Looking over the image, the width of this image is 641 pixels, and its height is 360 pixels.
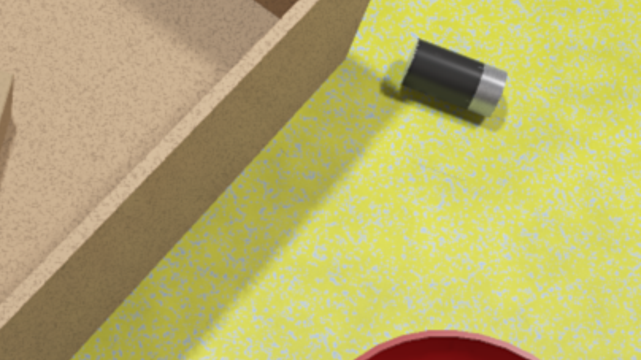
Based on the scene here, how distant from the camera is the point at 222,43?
69.5cm

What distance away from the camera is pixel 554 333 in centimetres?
65.6

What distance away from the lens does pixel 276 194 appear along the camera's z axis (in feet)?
2.164

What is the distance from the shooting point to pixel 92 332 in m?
0.595

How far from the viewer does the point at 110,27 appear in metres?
0.684

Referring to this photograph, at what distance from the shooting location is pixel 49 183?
0.630m

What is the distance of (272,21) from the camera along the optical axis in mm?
710
